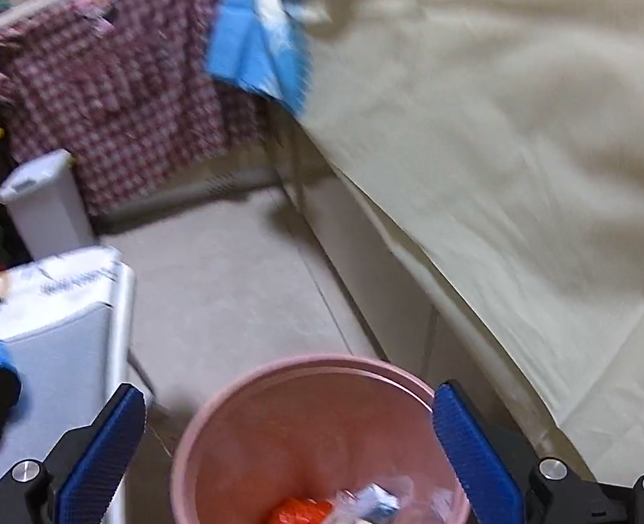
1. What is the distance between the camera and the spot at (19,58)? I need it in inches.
31.8
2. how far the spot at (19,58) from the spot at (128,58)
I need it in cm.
34.6
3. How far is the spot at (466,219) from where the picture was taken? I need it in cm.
21.7
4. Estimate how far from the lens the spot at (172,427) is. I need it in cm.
64.4
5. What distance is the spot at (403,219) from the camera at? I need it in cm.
28.4
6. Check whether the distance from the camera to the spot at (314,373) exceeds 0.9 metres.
no
